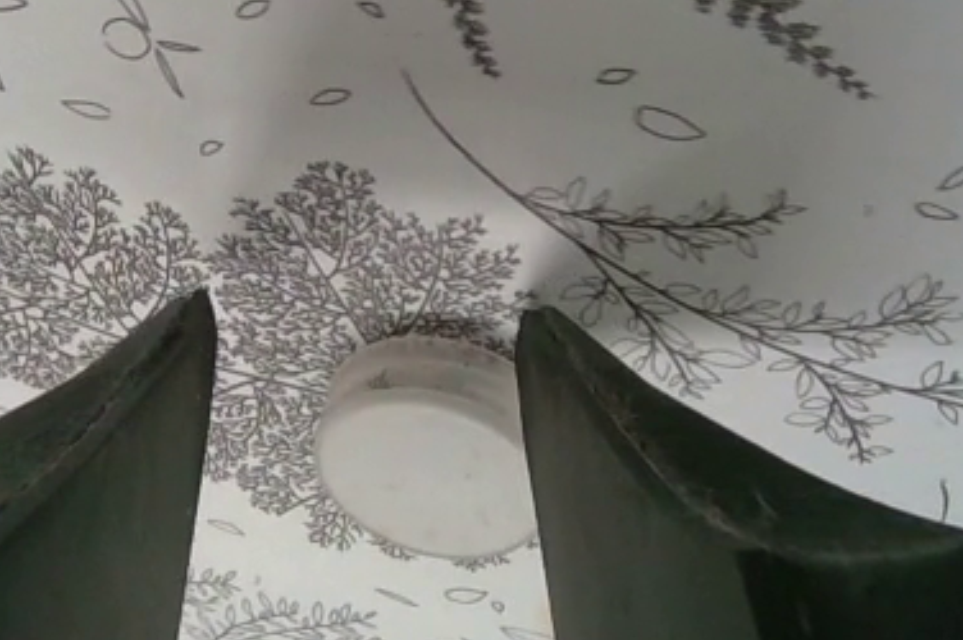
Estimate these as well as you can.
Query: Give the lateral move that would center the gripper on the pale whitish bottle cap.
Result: 0.4 in to the right
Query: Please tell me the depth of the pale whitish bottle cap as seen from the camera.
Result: 6.2 in
